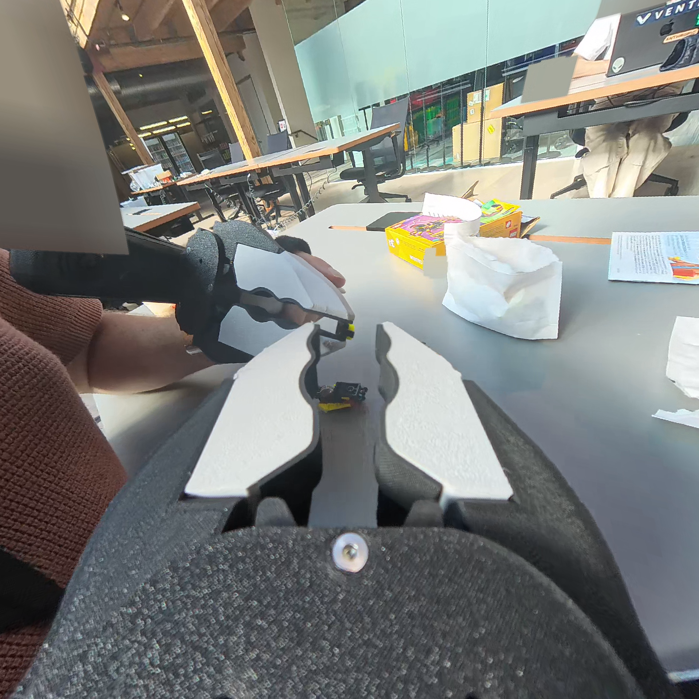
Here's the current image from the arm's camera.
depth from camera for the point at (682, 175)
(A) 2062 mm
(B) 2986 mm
(A) 2062 mm
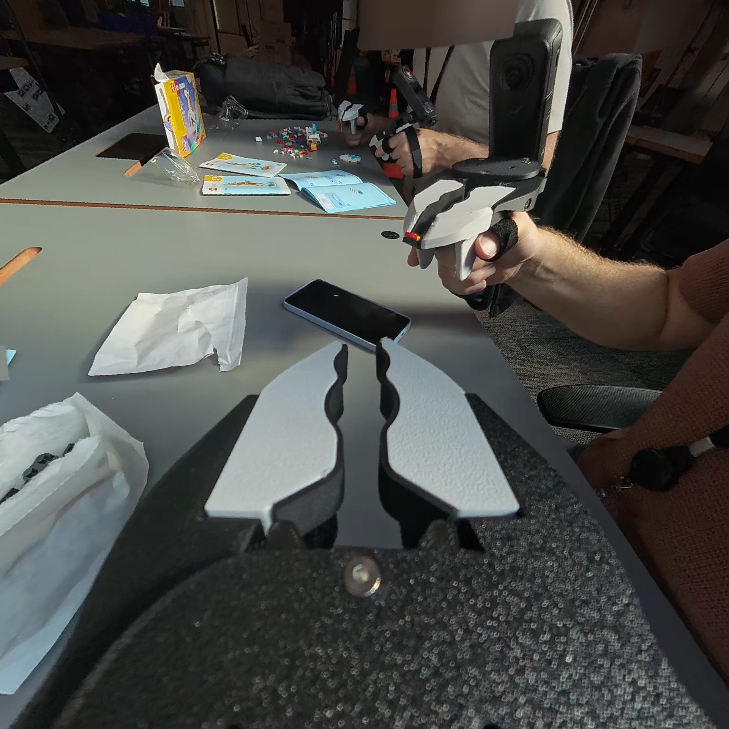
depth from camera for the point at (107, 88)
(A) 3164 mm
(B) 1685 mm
(A) 3164 mm
